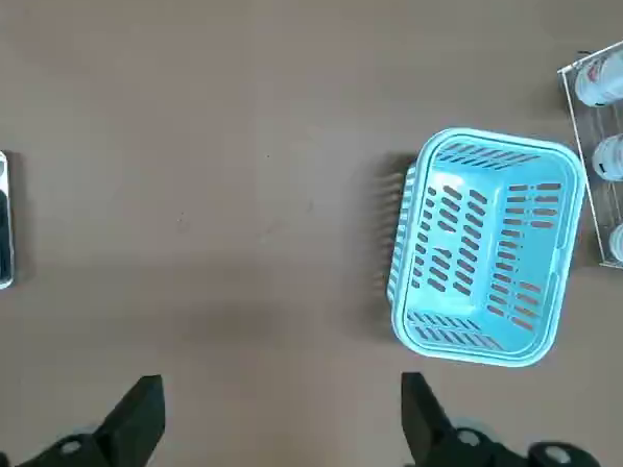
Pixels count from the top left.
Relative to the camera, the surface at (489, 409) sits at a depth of 64.6 cm.
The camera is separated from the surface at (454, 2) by 60.8 cm.
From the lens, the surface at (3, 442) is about 61.6 cm away.
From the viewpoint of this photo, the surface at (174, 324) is 61.8 cm away.
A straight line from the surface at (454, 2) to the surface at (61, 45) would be 59.0 cm long.
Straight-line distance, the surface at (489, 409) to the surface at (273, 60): 64.2 cm.
